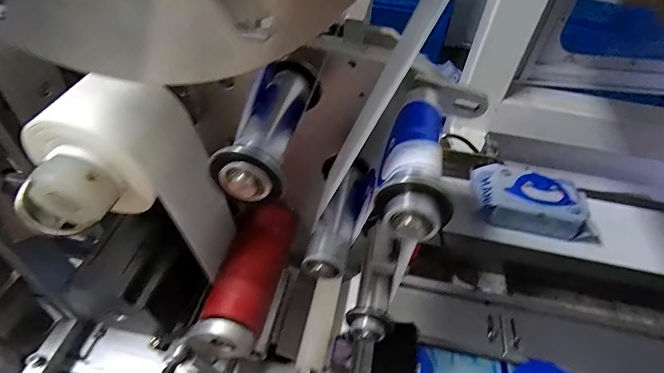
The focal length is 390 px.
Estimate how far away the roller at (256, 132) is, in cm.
24.8
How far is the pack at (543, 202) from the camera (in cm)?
72.4
